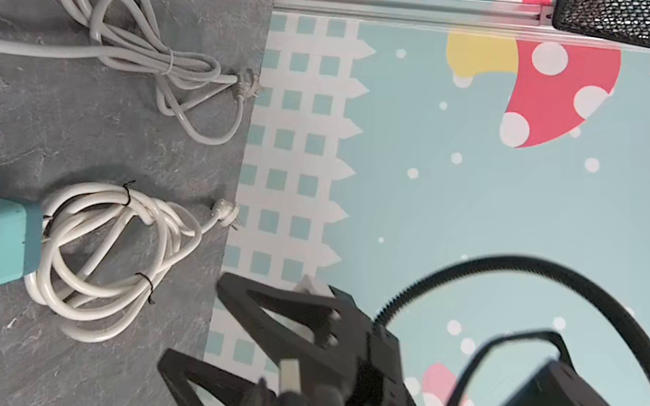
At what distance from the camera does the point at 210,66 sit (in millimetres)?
427

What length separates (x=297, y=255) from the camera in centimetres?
73.5

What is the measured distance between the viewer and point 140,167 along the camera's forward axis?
1.408ft

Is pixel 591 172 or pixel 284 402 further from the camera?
pixel 591 172

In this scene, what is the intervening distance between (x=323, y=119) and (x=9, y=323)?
0.525 m

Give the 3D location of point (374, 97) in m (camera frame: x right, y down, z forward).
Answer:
(0.074, -0.155, 0.743)

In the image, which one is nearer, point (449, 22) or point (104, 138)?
point (104, 138)

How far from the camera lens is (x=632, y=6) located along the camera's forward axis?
33.5 centimetres

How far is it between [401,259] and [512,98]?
269 mm

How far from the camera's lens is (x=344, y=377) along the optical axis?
0.239m

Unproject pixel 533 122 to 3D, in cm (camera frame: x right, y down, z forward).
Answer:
(29.1, -11.0, 70.3)

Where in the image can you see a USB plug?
(291,375)

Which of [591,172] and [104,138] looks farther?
[591,172]

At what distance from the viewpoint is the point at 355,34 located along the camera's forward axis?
0.759m

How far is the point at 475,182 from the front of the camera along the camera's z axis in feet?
2.319

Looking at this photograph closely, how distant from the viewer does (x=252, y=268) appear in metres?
0.743

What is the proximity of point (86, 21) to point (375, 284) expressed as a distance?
0.513 m

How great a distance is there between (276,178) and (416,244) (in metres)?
0.227
